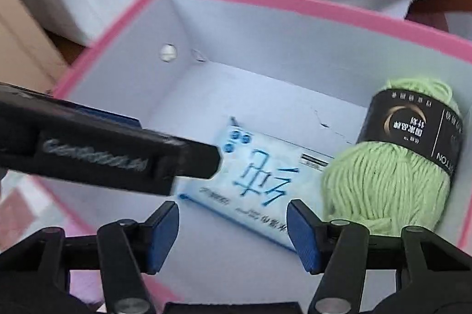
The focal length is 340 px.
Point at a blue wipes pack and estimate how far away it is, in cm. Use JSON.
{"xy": [262, 172], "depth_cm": 26.0}
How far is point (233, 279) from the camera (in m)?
0.238
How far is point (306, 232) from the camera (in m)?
0.109
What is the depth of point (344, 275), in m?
0.067
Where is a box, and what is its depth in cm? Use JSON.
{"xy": [196, 57], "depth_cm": 36.2}
